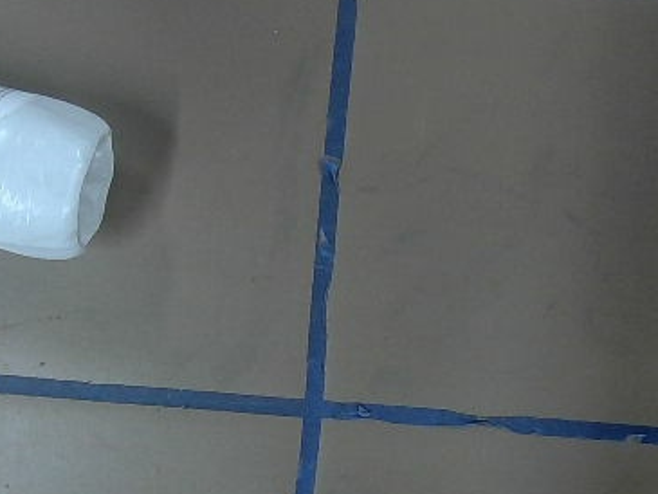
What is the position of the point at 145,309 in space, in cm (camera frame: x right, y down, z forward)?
(-9.8, 3.3, 44.0)

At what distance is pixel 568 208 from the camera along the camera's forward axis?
17.71 inches

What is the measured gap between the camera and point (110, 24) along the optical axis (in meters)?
0.436

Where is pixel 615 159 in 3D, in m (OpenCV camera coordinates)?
(0.152, -0.046, 0.450)

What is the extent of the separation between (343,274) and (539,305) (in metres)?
0.107

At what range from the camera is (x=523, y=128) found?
448 millimetres

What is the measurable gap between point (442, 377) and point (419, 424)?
0.094ft

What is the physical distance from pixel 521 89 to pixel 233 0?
0.157 metres

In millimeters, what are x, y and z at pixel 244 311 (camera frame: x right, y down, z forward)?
(-45, 34, 443)

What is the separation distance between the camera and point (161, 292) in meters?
0.440

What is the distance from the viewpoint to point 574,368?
452mm

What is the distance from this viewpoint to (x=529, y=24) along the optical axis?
1.465ft

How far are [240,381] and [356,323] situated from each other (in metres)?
0.069

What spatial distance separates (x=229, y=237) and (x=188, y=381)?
0.081m

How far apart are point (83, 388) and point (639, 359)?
300 mm

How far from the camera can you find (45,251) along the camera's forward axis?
385 mm

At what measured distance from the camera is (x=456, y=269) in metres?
0.448

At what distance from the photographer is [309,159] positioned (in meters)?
0.442
